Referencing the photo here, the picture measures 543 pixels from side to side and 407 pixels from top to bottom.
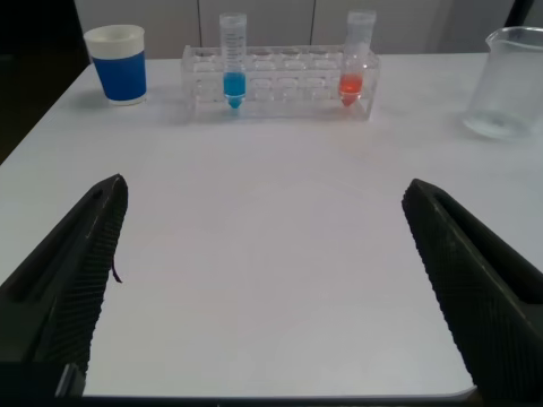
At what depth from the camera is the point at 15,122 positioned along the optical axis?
6.489 feet

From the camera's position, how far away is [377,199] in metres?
0.361

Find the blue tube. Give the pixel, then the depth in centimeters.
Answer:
(232,68), 43.9 centimeters

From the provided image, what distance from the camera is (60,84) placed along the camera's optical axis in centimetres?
237.4

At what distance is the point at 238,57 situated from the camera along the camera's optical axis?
43.5 centimetres

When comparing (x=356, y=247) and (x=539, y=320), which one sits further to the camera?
(x=356, y=247)

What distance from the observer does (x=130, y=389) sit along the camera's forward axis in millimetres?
213

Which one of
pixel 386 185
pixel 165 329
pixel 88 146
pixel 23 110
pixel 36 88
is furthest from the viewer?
pixel 36 88

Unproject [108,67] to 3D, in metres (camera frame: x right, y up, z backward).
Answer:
(-0.214, 0.178, -0.455)

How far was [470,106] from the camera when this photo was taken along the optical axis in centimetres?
48.3

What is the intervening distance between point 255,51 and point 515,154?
0.329 m

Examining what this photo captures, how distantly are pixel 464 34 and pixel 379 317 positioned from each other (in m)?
1.310

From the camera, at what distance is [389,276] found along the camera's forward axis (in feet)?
0.958

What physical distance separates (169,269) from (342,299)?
5.25 inches

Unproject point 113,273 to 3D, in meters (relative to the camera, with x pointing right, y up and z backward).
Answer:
(-0.122, -0.054, -0.271)

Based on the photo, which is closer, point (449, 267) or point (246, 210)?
point (449, 267)

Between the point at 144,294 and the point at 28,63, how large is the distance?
3176 millimetres

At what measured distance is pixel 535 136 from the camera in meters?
0.469
